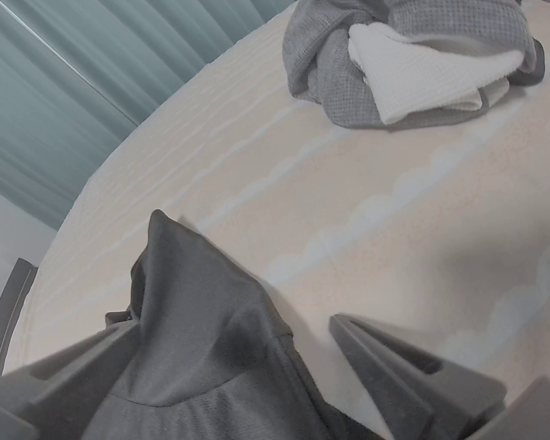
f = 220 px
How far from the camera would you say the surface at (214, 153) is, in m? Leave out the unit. 0.253
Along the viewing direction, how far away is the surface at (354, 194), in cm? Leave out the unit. 13.1
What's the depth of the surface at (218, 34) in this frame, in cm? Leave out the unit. 93.8
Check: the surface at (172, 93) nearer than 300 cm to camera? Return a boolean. True
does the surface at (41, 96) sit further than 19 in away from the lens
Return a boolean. True
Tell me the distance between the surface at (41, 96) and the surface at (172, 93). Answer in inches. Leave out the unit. 36.3
